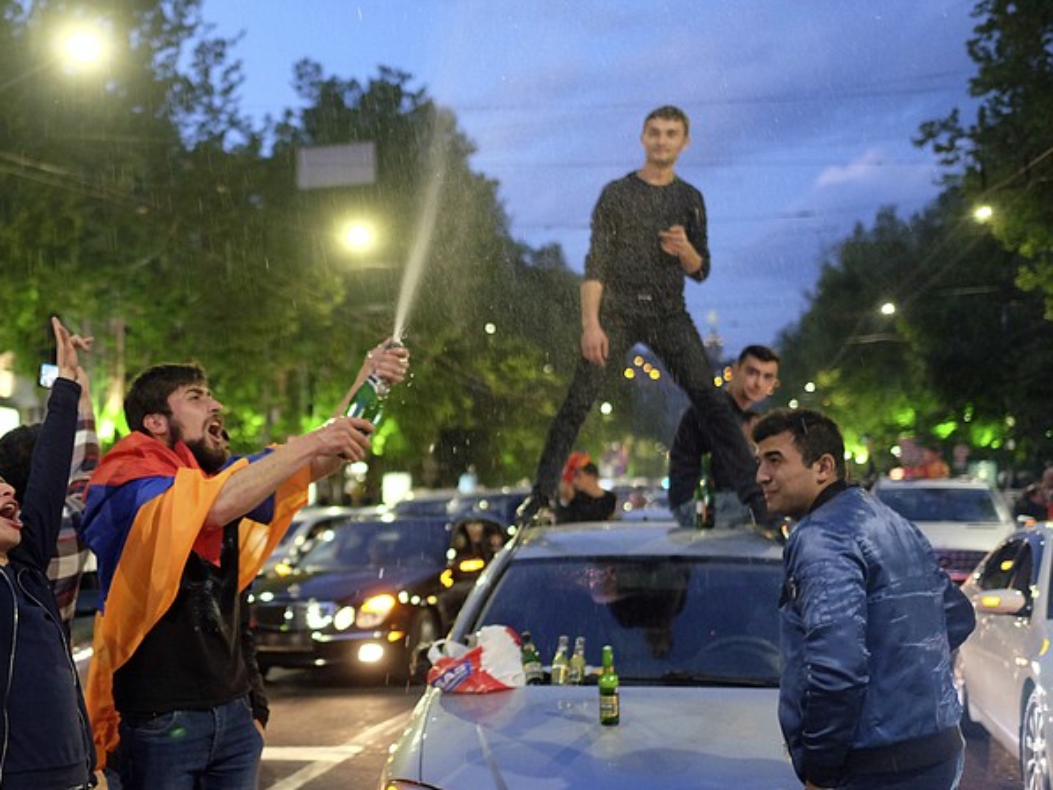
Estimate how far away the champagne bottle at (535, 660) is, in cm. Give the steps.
Edge pixels: (528, 631), (537, 684)
Actual span ≈ 20.3 cm
Apparent span = √((537 - 528)² + (684 - 631)²) = 54 px
Focal length ≈ 1540 px
Distance from the camera = focal length · actual span / apparent span = 1540 · 20.3 / 54 = 578.9 cm
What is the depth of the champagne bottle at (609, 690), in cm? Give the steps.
Edge pixels: (606, 644), (609, 726)
Actual span ≈ 27.3 cm
Apparent span = √((609 - 606)² + (726 - 644)²) = 82 px
Distance from the camera = focal length · actual span / apparent span = 1540 · 27.3 / 82 = 512.7 cm
